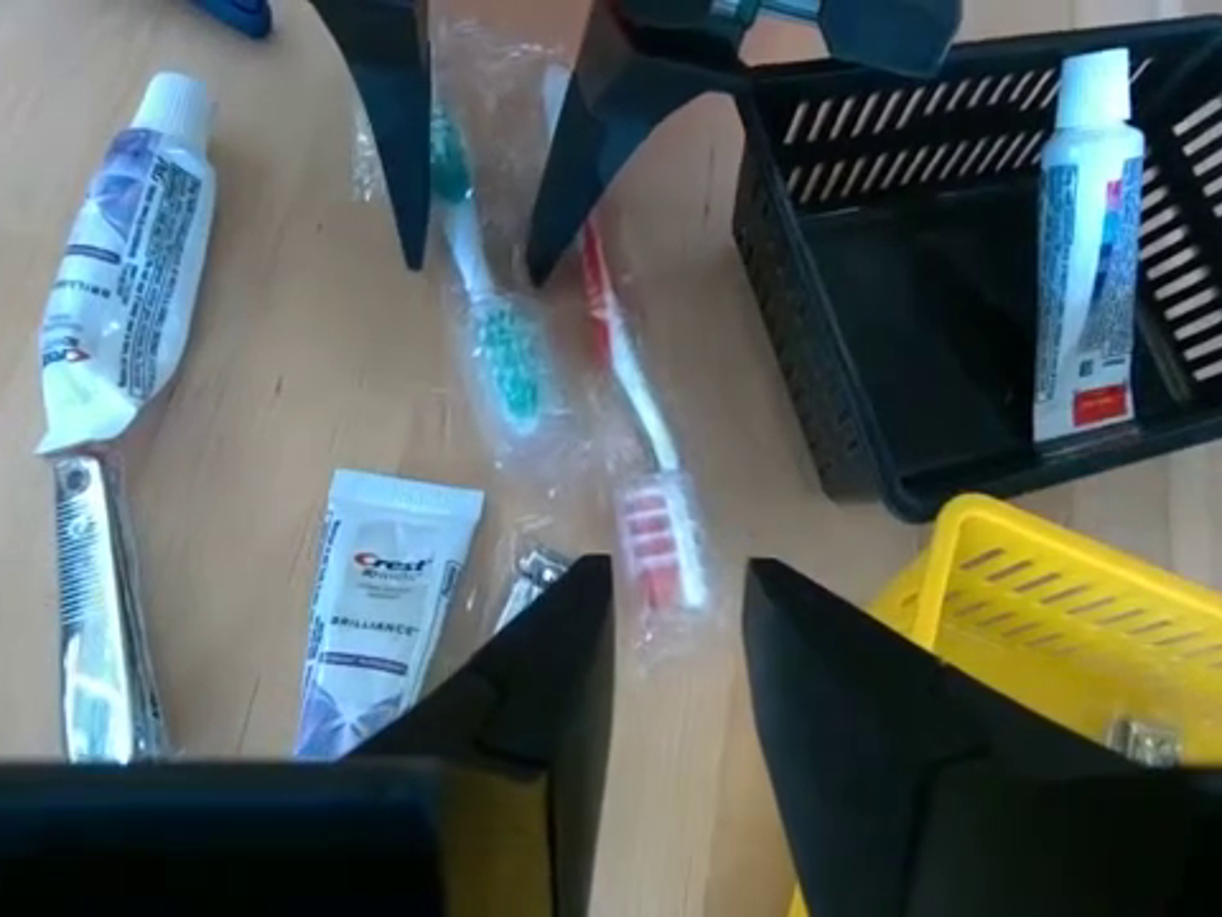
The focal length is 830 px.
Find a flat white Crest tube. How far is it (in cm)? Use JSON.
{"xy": [380, 599], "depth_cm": 18.7}
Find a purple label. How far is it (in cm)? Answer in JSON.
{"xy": [131, 243], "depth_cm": 18.9}
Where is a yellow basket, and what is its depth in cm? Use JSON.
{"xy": [1123, 663], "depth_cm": 19.9}
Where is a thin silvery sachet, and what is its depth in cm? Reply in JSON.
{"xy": [95, 615], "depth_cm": 17.7}
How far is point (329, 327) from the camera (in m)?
0.214
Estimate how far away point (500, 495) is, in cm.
20.9
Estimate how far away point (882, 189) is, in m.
0.247
